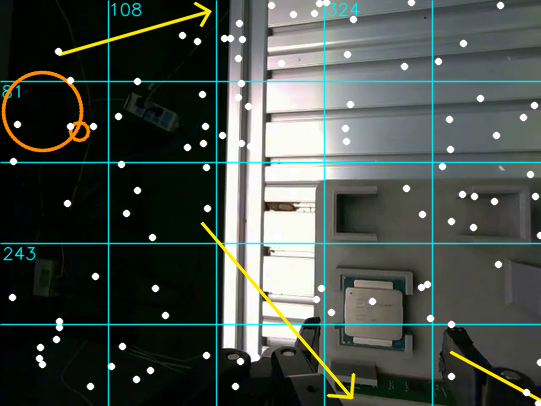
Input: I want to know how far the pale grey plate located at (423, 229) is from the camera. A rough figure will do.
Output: 26 cm
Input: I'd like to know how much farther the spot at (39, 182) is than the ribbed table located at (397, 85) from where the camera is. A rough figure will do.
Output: 105 cm
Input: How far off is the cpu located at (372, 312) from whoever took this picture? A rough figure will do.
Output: 25 cm
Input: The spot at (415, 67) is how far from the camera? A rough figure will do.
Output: 27 cm
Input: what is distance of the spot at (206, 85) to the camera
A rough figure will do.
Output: 116 cm
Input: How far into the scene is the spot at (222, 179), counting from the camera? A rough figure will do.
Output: 113 cm
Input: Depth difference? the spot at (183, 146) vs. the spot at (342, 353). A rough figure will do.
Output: 90 cm
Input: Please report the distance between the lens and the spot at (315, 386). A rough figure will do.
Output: 9 cm
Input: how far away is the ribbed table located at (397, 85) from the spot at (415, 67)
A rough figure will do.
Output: 2 cm
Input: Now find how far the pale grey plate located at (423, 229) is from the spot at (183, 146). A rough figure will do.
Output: 103 cm
